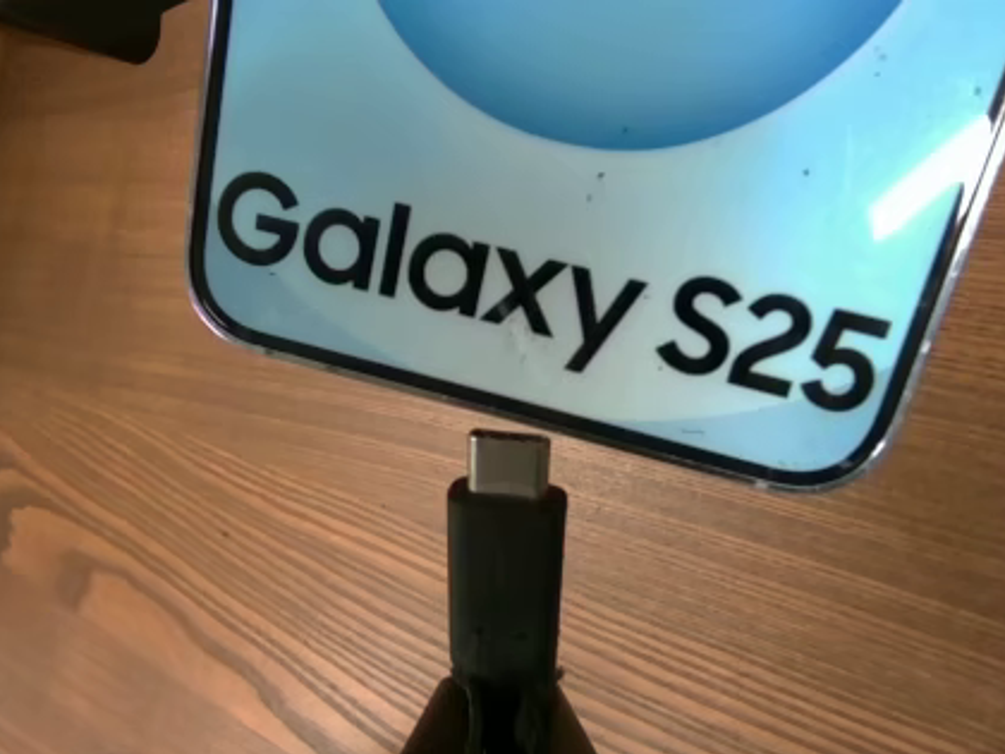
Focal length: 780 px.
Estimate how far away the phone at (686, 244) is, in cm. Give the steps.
True span: about 7.0 cm
Edges: (190, 244), (967, 244)
Span in pixels = 967 - 190 = 777 px
Distance from the camera = focal length * true span / span in pixels = 780 * 7.0 / 777 = 7.0 cm
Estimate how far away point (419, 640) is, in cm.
39.5
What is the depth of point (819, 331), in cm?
6.6
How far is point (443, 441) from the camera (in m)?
0.402
